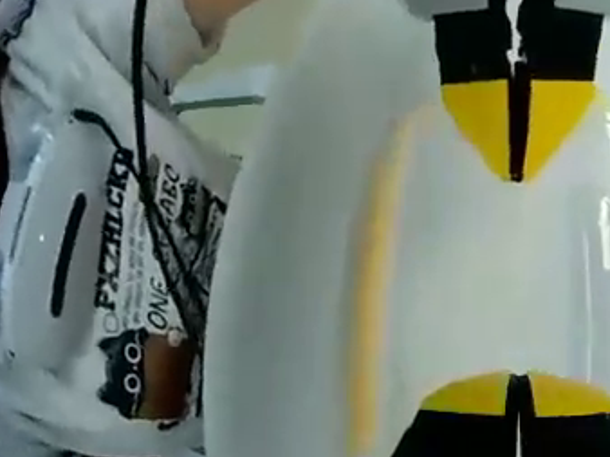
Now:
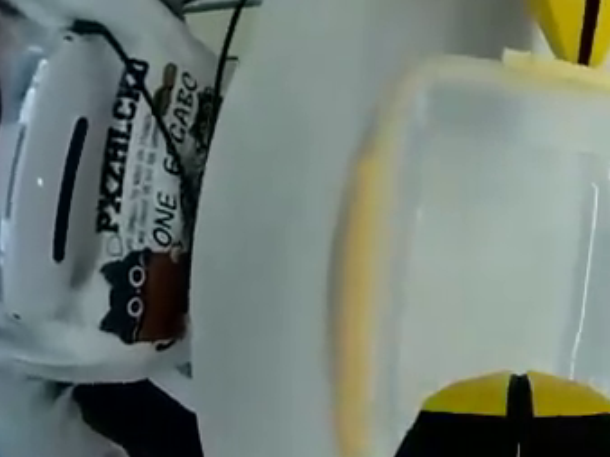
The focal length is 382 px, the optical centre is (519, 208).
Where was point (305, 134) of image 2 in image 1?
[308, 186]
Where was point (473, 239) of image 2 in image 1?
[471, 264]
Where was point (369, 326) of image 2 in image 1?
[377, 359]
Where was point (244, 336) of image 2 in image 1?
[253, 381]
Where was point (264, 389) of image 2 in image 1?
[274, 434]
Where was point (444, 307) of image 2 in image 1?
[450, 333]
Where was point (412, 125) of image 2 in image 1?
[404, 169]
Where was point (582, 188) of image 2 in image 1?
[567, 206]
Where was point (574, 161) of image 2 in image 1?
[556, 183]
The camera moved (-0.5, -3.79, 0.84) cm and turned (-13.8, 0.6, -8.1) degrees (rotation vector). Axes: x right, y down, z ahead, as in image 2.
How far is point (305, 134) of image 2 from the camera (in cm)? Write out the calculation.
Same point in image 1: (308, 186)
Lens distortion: too large to triangulate
Depth by eye ~ 18.2 cm
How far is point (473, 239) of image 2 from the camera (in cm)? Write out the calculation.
Same point in image 1: (471, 264)
Lens distortion: small
Without the rotation = (471, 264) rotated by (13.8, -0.6, 8.1) degrees = (466, 164)
Disparity in y = 164 - 239 = -75 px
Pixels from centre = 164 - 208 = -44 px
Depth = (focal length * move down - pixels from centre * move ahead) / disparity = (382 * (-3.79) - (-44) * 0.84) / (-75) = (-1447.78 - (-36.96)) / (-75) = -1410.82 / (-75) = 18.8 cm
